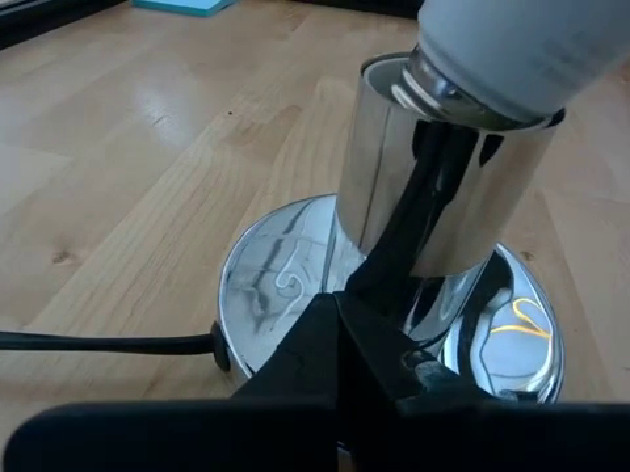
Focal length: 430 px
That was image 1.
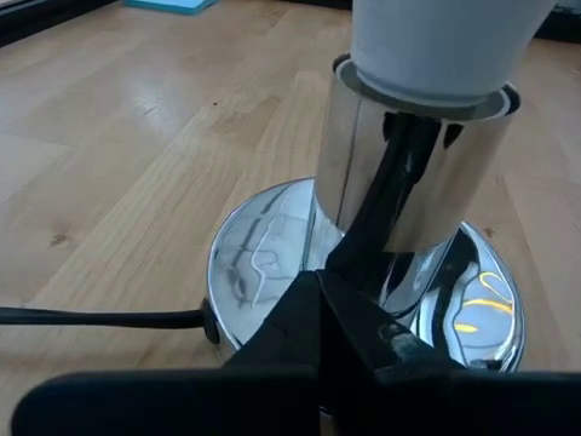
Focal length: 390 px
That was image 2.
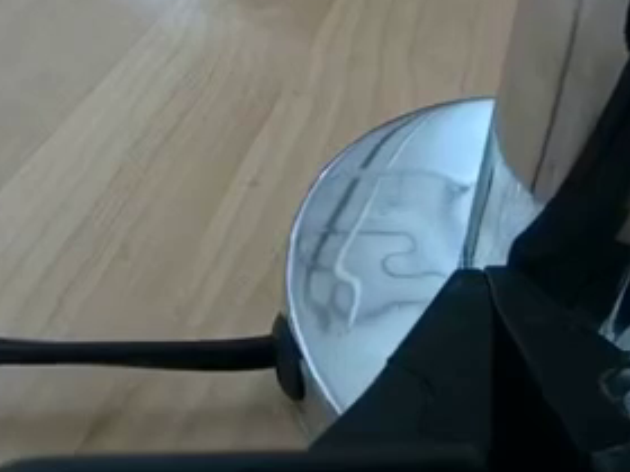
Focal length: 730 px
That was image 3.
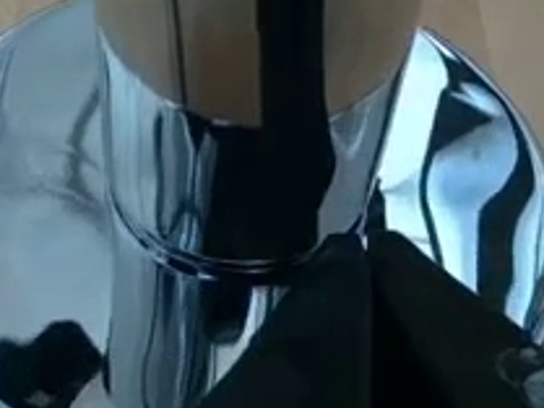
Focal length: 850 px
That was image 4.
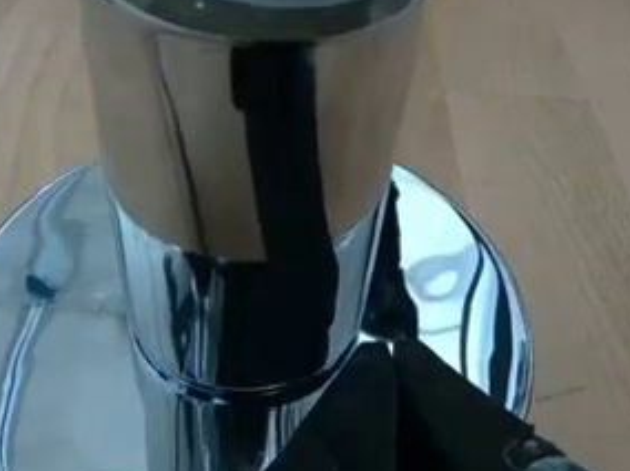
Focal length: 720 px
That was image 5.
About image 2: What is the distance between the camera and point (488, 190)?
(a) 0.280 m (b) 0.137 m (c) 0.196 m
(c)
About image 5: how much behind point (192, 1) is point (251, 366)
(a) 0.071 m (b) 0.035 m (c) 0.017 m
(b)
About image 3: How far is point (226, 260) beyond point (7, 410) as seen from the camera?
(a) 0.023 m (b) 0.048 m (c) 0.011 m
(a)
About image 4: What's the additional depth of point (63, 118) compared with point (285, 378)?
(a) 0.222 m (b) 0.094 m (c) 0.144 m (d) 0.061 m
(d)
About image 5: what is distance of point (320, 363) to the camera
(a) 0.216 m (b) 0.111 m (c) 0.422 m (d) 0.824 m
(b)
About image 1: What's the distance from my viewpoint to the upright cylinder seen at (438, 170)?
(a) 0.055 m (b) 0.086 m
(b)
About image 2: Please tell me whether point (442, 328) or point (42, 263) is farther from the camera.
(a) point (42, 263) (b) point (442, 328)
(a)
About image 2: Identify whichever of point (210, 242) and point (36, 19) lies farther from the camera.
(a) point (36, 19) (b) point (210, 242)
(a)
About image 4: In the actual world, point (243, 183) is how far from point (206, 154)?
0.005 m
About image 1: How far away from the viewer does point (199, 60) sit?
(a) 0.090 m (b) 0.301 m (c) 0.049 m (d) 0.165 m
(b)
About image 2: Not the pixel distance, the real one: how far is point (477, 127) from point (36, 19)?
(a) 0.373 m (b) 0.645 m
(a)
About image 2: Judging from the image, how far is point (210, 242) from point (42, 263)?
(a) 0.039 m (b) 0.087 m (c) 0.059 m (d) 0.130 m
(c)
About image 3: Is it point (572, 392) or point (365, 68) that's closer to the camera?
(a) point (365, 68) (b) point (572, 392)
(b)
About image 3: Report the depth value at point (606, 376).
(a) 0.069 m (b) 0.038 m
(a)
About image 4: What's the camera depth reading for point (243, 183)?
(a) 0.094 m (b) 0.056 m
(a)
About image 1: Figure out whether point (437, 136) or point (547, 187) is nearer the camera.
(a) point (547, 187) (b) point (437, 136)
(b)
